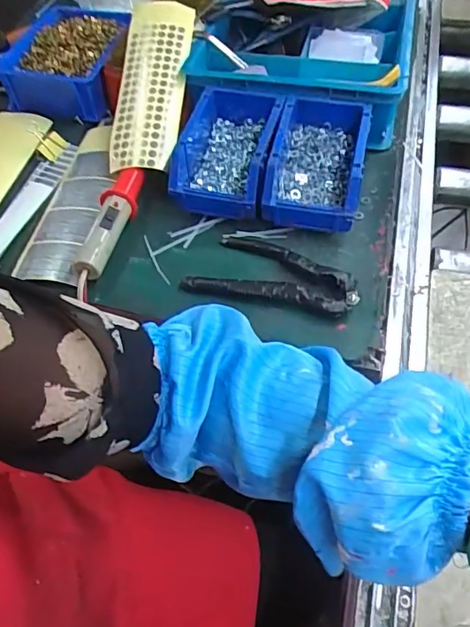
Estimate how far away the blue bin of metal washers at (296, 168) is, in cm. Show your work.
Edges: (325, 99), (305, 229)
Actual size across the line of sight: about 15.1 cm
Size in the image = sqrt((325 - 305)^2 + (229 - 99)^2) = 132 px
Focal length: about 500 px
Distance from the camera = focal length * actual size / size in the image = 500 * 15.1 / 132 = 57.2 cm
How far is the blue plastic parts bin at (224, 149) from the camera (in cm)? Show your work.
Edges: (238, 90), (206, 215)
Actual size across the line of sight: about 15.3 cm
Size in the image = sqrt((238 - 206)^2 + (215 - 90)^2) = 129 px
Distance from the camera = focal length * actual size / size in the image = 500 * 15.3 / 129 = 59.3 cm
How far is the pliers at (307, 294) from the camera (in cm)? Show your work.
Edges: (185, 277), (354, 306)
Actual size across the line of sight: about 17.8 cm
Size in the image = sqrt((354 - 185)^2 + (306 - 277)^2) = 171 px
Distance from the camera = focal length * actual size / size in the image = 500 * 17.8 / 171 = 52.0 cm
